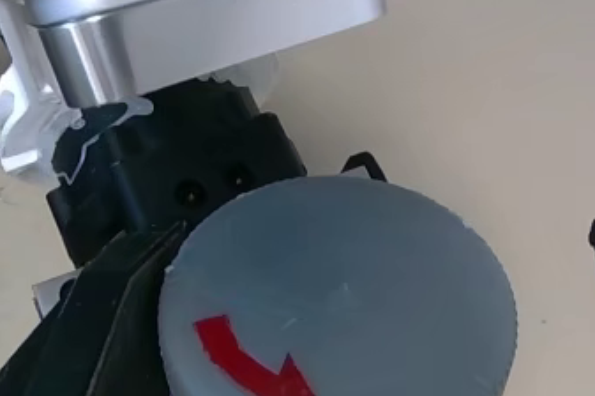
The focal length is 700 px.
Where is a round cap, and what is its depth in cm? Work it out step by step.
Pixel: (336, 324)
Edge pixels: (161, 335), (514, 335)
Span in the image = 514 - 161 = 353 px
Physical span ≈ 5.0 cm
Depth = focal length * physical span / span in the image = 700 * 5.0 / 353 = 9.9 cm
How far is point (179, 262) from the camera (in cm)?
10.6
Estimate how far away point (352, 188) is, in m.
0.117
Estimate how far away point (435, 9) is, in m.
0.467
